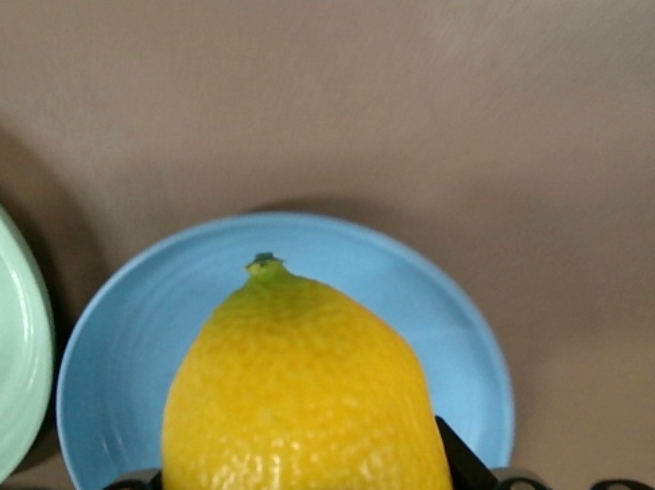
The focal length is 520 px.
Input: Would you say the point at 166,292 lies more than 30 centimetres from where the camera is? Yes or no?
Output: no
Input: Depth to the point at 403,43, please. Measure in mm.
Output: 210 millimetres
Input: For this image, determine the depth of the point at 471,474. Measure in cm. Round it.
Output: 11 centimetres
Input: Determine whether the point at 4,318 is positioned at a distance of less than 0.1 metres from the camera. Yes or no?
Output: no
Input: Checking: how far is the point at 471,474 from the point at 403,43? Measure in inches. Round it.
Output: 6 inches
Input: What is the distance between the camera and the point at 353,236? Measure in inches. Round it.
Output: 8 inches
